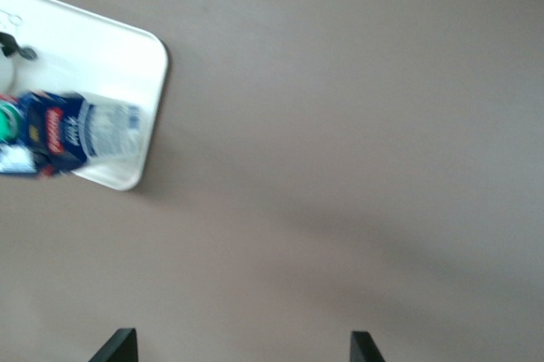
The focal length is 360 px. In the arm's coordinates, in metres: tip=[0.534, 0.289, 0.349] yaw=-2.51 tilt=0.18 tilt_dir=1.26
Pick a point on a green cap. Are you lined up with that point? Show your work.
Green cap: at (0, 118)
Going straight down, the gripper lands at: (297, 196)
Offset right in the image ≈ -0.248 m
Offset up in the image ≈ 0.106 m
Image right, in the arm's axes = (cos(yaw), sin(yaw)) = (cos(-2.51), sin(-2.51)) = (-0.807, -0.590)
Image up, in the arm's axes = (-sin(yaw), cos(yaw)) = (0.590, -0.807)
Move = offset right × image right + offset up × image up = -0.248 × (-0.807, -0.590) + 0.106 × (0.590, -0.807) = (0.263, 0.061) m
New position = tip + move = (0.534, 0.289) + (0.263, 0.061) = (0.797, 0.350) m
Length of the move = √(0.263² + 0.061²) = 0.270 m
Lined up (within 0.02 m)? 0.270 ≥ 0.02, so no
